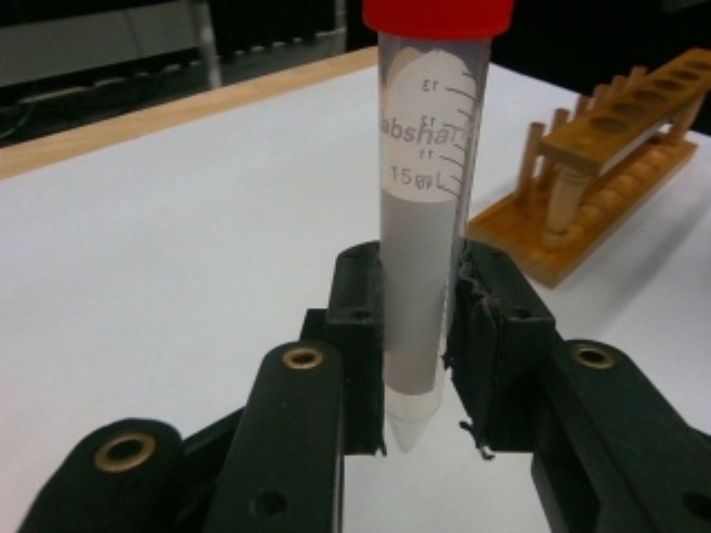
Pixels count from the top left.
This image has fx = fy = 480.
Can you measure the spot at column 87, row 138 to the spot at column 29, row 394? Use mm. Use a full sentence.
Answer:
The real-world distance between the spot at column 87, row 138 and the spot at column 29, row 394 is approximately 305 millimetres.
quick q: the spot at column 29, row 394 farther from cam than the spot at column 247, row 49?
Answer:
Nope
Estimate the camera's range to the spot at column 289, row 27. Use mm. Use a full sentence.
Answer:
In camera coordinates, the spot at column 289, row 27 has a depth of 2421 millimetres.
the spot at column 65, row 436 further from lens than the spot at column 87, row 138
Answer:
Nope
